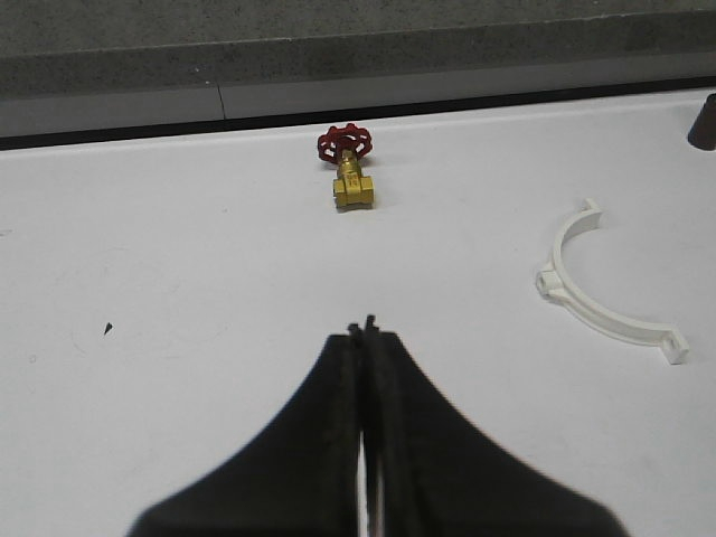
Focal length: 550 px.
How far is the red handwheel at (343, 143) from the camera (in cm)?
50.8
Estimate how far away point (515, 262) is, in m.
0.446
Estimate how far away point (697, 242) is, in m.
0.457
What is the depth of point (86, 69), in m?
0.497
